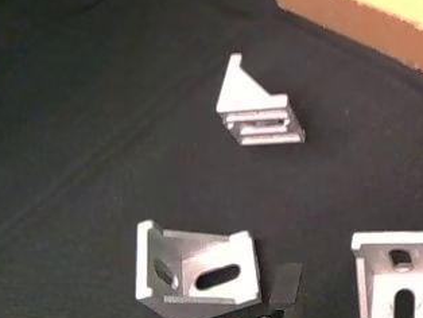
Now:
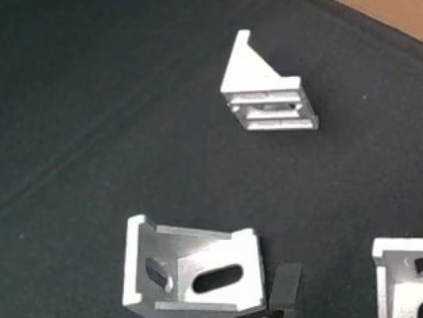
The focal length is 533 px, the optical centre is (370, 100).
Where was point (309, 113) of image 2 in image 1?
[296, 128]
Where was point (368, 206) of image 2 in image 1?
[350, 209]
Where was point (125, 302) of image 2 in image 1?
[138, 296]
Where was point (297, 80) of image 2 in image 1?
[284, 98]
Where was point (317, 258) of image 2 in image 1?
[306, 256]
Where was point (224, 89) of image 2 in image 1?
[219, 109]
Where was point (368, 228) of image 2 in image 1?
[351, 228]
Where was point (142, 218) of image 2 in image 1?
[150, 224]
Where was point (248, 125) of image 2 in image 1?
[242, 141]
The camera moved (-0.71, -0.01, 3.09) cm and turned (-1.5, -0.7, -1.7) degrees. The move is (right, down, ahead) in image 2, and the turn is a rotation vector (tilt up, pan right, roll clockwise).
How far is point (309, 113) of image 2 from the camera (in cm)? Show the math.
Same point in image 1: (296, 128)
Lens distortion: small
Without the rotation = (296, 128) rotated by (1.5, 0.7, 1.7) degrees = (302, 112)
Parallax in x = 302 - 309 = -7 px, too small to triangulate
Depth ≈ 25.9 cm
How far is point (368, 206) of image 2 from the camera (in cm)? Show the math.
Same point in image 1: (350, 209)
Lens distortion: small
Without the rotation = (350, 209) rotated by (1.5, 0.7, 1.7) degrees = (354, 194)
Parallax in x = 354 - 368 = -14 px
Pixels from centre = 354 - 370 = -16 px
Depth = (focal length × move right - pixels from centre × move ahead) / parallax = (533 × (-0.71) - (-16) × 3.09) / (-14) = (-378.43 - (-49.44)) / (-14) = -328.99 / (-14) = 23.5 cm
